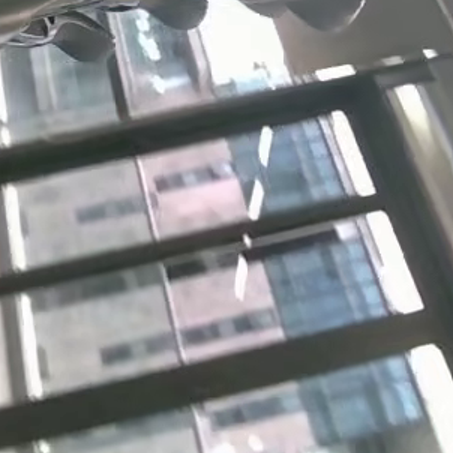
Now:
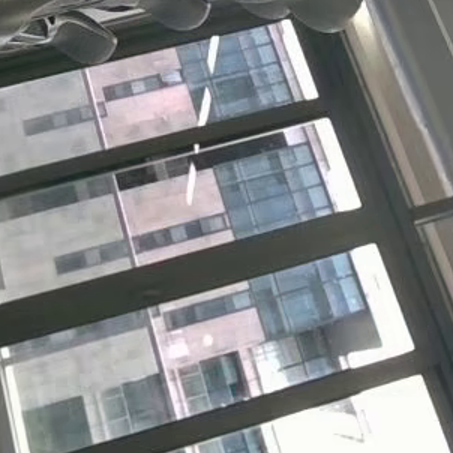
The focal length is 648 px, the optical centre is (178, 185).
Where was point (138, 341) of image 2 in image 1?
[183, 441]
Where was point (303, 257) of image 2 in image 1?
[357, 357]
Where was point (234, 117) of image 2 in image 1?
[286, 211]
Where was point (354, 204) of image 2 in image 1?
[415, 305]
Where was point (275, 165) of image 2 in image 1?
[327, 260]
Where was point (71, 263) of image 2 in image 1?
[116, 354]
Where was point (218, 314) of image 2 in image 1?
[266, 416]
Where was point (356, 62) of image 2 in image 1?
[412, 158]
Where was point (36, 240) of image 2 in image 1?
[83, 330]
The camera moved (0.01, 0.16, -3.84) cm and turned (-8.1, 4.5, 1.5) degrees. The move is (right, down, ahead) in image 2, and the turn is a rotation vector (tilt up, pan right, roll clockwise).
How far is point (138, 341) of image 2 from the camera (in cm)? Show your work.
Same point in image 1: (183, 441)
Lens distortion: small
With the camera's turn undone = (183, 441) rotated by (8.1, -4.5, -1.5) degrees = (138, 341)
Shift in x = 138 - 138 = 0 px, too small to triangulate
Estimated depth ~ 273.6 cm
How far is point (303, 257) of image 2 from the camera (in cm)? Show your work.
Same point in image 1: (357, 357)
Lens distortion: small
With the camera's turn undone = (357, 357) rotated by (8.1, -4.5, -1.5) degrees = (302, 256)
Shift in x = 302 - 303 = -1 px, too small to triangulate
Estimated depth ~ 278.6 cm
